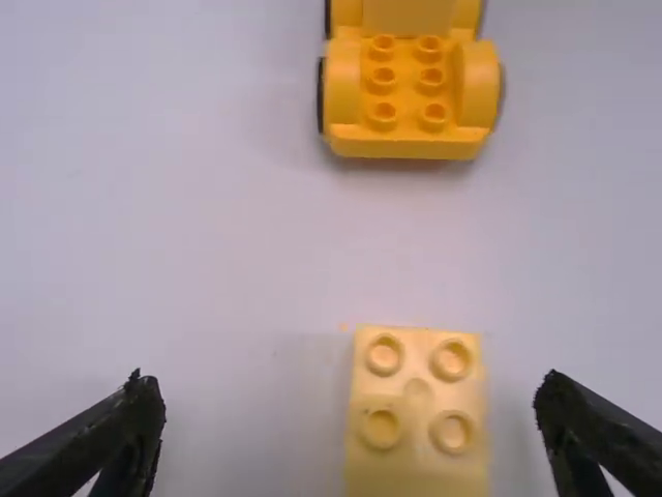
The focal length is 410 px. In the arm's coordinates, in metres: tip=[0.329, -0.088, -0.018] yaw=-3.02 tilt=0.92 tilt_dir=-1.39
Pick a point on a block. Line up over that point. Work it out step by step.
Block: pixel (416, 414)
Spot straight below the gripper: (342, 399)
Error right in the picture ≈ 0.017 m
Error up in the picture ≈ -0.003 m
Picture right, in the arm's axes = (cos(yaw), sin(yaw)) = (cos(-3.02), sin(-3.02)) = (-0.993, -0.121)
Picture up, in the arm's axes = (-sin(yaw), cos(yaw)) = (0.121, -0.993)
Move = error right × picture right + error up × picture up = 0.017 × (-0.993, -0.121) + (-0.003) × (0.121, -0.993) = (-0.017, 0.001) m
Goal = tip + move = (0.329, -0.088) + (-0.017, 0.001) = (0.312, -0.087) m
Length of the move = √((-0.017)² + 0.001²) = 0.017 m
Already lined up (within 0.02 m)? 0.017 < 0.02, so yes
